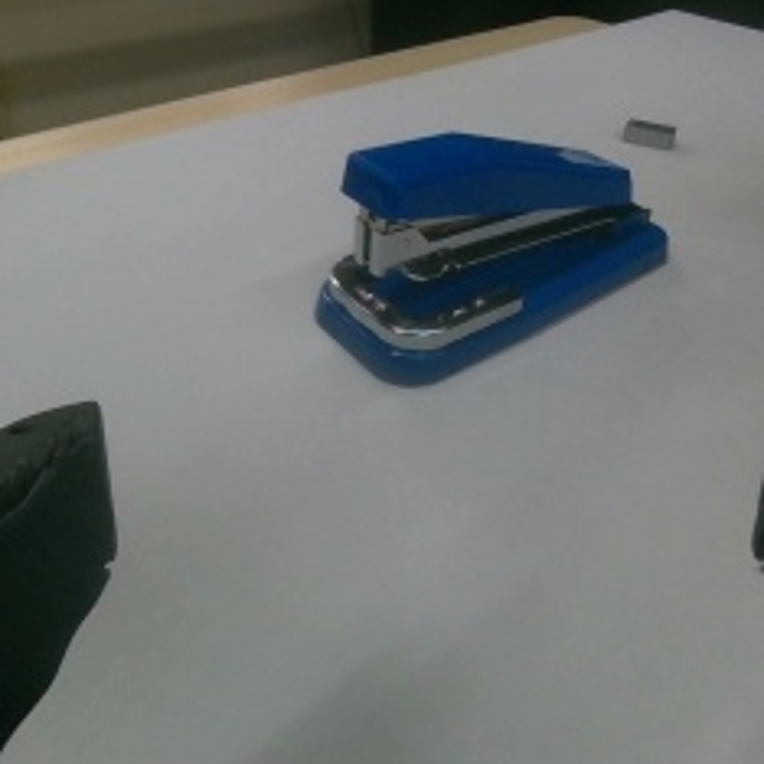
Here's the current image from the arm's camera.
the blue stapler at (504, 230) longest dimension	11 cm
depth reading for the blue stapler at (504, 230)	23 cm
